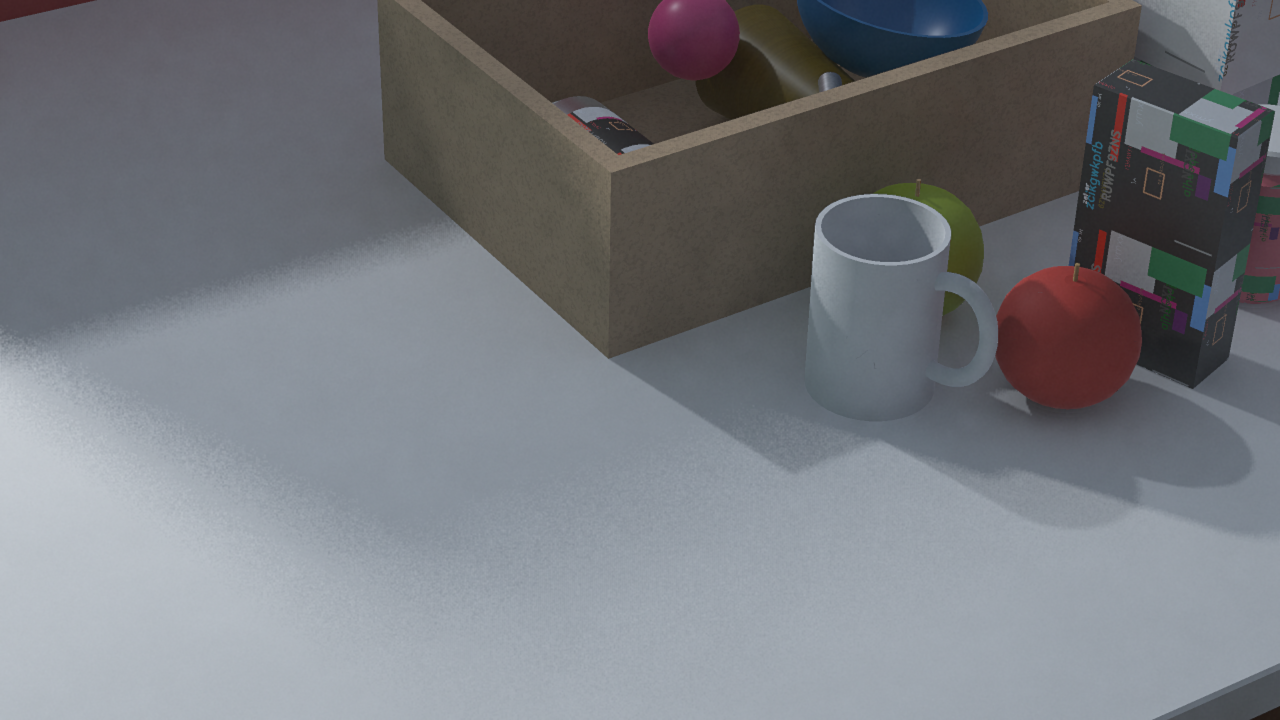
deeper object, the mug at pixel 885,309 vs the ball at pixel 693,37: ball
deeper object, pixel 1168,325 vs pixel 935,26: pixel 935,26
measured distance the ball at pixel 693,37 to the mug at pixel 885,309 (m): 0.28
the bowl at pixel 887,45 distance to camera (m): 1.48
